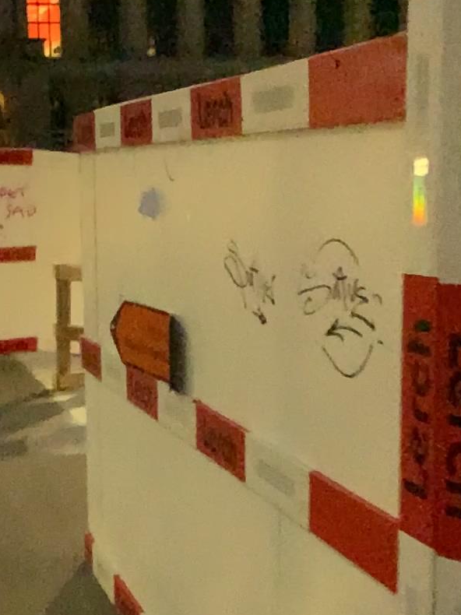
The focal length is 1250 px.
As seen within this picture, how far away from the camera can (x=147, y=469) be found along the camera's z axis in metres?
4.55

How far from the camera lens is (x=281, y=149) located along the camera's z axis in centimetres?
312

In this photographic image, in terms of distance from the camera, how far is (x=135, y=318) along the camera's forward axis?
4.63 metres

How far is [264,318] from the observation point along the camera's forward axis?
3.28 meters

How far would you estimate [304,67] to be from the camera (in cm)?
278

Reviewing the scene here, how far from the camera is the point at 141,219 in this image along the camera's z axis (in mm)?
4482

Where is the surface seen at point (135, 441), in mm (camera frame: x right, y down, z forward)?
(-355, 501, 4679)

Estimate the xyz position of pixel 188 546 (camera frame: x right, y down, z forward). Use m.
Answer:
(-0.14, 0.79, 4.08)

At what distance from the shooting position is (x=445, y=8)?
2.21 meters

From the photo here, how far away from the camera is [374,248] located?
2609 millimetres

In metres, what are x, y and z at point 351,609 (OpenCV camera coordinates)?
(0.27, 0.67, 2.76)

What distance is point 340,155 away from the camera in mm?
2758
